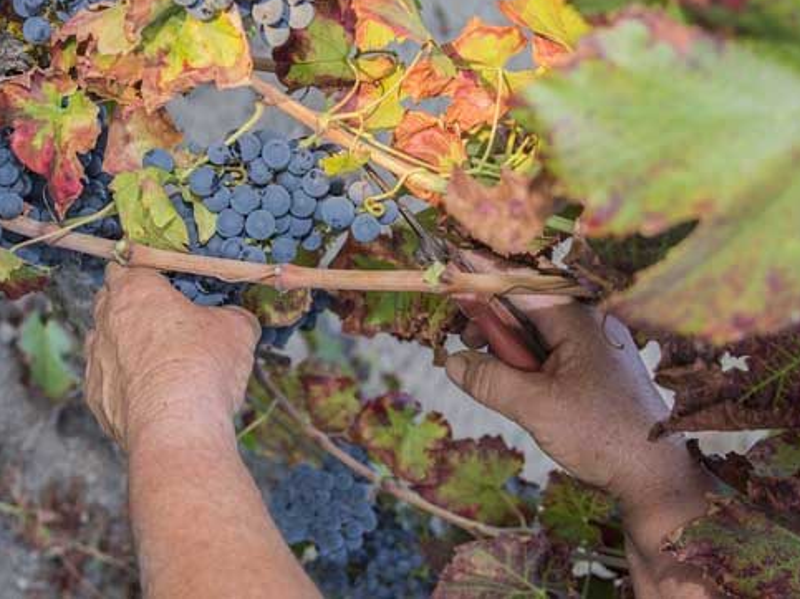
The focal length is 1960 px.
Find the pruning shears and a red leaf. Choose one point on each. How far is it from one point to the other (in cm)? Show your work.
Pruning shears: at (486, 310), depth ≈ 125.4 cm
Red leaf: at (45, 128), depth ≈ 118.4 cm
Difference across the image ≈ 29.6 cm
Depth difference = 125.4 - 118.4 = 7.0 cm
Distance = √(difference across the image² + depth difference²) = √(29.6² + 7.0²) = 30.4 cm
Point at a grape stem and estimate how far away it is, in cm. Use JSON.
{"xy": [305, 272], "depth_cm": 117.3}
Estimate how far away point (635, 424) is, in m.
1.291
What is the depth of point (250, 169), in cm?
117.7
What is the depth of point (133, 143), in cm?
121.1
